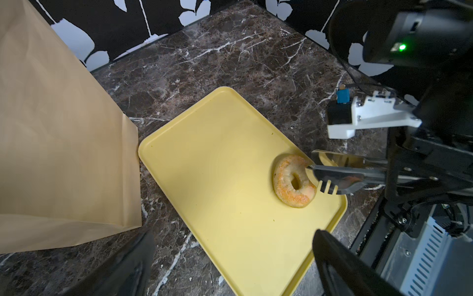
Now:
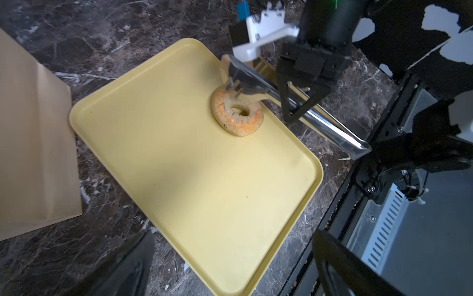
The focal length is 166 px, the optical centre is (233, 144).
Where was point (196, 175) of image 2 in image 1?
[229, 198]
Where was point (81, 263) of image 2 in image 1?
hidden
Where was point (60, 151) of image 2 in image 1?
[131, 176]
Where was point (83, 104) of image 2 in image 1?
[147, 140]
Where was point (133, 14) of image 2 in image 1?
[182, 71]
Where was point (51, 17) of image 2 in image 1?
[128, 78]
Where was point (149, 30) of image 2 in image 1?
[193, 81]
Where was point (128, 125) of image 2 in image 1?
[177, 156]
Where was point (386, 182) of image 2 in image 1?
[420, 215]
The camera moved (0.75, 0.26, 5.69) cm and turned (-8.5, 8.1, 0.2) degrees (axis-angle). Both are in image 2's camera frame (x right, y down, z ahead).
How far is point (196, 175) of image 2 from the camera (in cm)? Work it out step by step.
In image 1: (229, 198)
Lens distortion: small
Corrected for the turn = (229, 198) rotated by (8.5, -8.1, -0.2) degrees = (206, 172)
Disparity in x = 206 − 196 = 10 px
Pixels from centre = 206 − 233 = -27 px
Depth = (focal length × move right − pixels from centre × move ahead) / disparity = (166 × 0.75 − (-27) × 5.69) / 10 = (124.5 − (-153.63)) / 10 = 278.13 / 10 = 27.8 cm
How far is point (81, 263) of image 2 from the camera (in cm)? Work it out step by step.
In image 1: hidden, so can't triangulate
Estimated depth ≈ 22.6 cm
